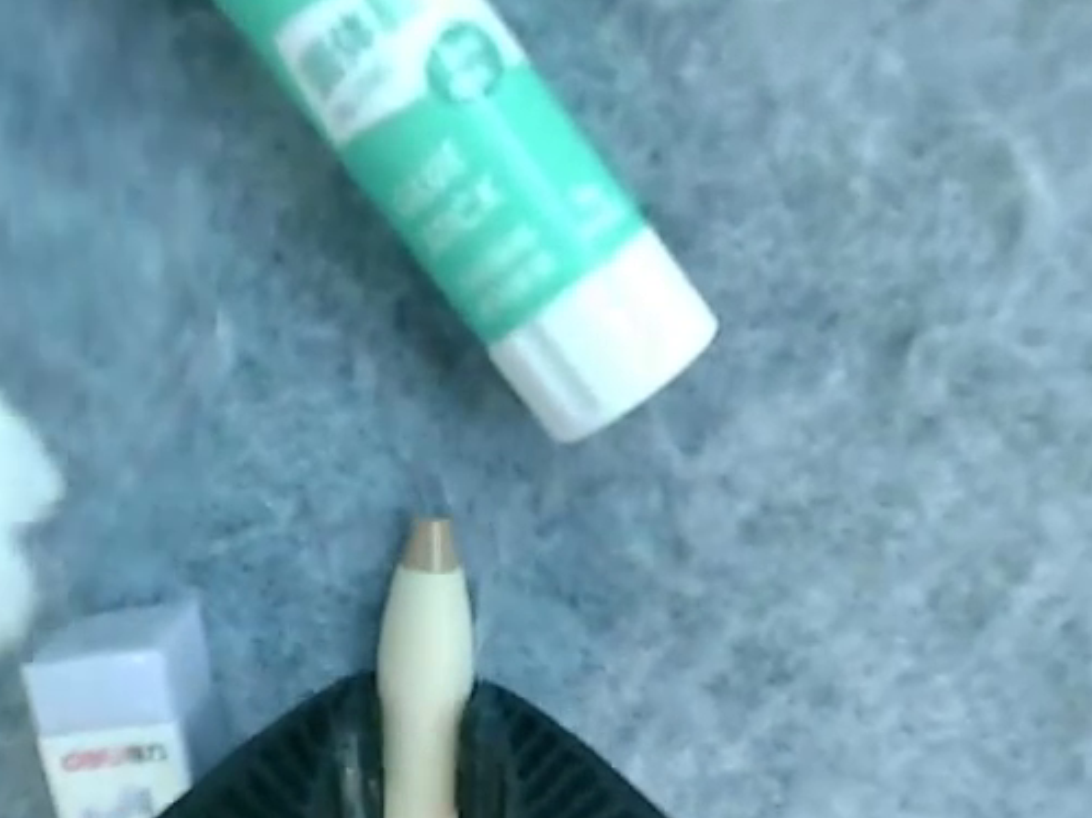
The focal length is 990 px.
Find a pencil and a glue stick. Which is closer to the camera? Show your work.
Pencil: pixel (422, 599), depth ≈ 11.4 cm
Glue stick: pixel (463, 185), depth ≈ 9.0 cm
Comparison: 9.0 < 11.4
Answer: glue stick
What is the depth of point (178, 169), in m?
0.10
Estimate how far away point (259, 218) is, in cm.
10.7
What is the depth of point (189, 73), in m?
0.10
